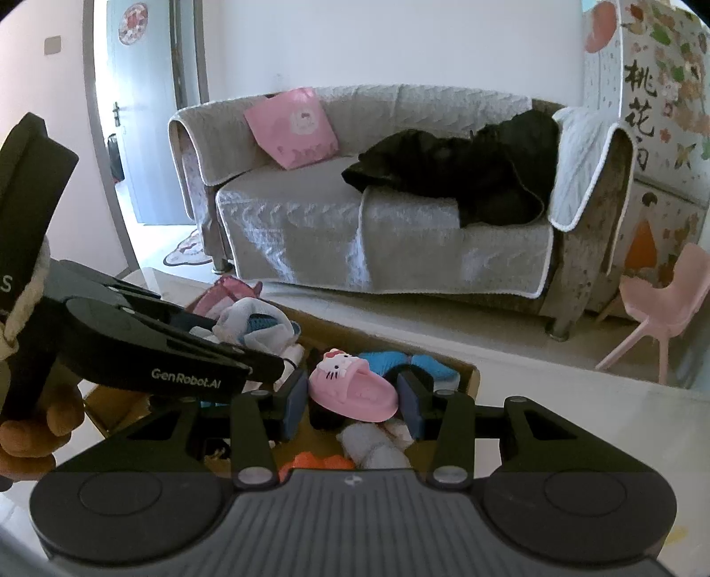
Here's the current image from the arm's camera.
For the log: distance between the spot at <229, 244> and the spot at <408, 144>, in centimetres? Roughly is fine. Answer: 79 cm.
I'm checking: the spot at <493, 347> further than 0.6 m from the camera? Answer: Yep.
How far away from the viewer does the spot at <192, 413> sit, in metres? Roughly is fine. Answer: 0.08 m.
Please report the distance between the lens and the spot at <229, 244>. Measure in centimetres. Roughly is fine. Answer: 127 cm.
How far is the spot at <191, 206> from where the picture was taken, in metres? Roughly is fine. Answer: 1.29 m.
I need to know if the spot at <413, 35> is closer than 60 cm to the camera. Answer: Nope.
